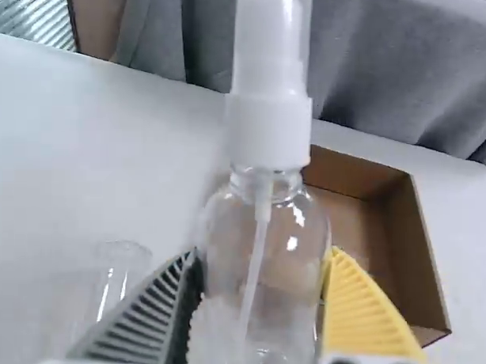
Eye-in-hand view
> Quick one: depth of point [322, 66]? Give it in millimetres. No need to be exact. Reply in plain English.
Seen from the camera, point [322, 66] lies at a depth of 435 mm.
> Quick one: depth of point [181, 191]? Give it in millimetres. No need to be exact. Reply in plain English.
Seen from the camera, point [181, 191] lies at a depth of 327 mm.
> Quick one: depth of point [17, 268]? Give it in millimetres. No need to be exact. Reply in plain English.
Seen from the camera, point [17, 268] lies at a depth of 257 mm.
> Quick one: depth of point [166, 88]? Give it in millimetres. No need to be exact. Reply in plain English.
Seen from the camera, point [166, 88] lies at a depth of 416 mm.
> Quick one: depth of point [90, 281]? Give it in millimetres. No need to be exact. Reply in plain English.
Seen from the camera, point [90, 281] lies at a depth of 261 mm.
> Quick one: depth of point [147, 180]? Give it in millimetres. No need to be exact. Reply in plain English.
Seen from the camera, point [147, 180] lies at a depth of 327 mm.
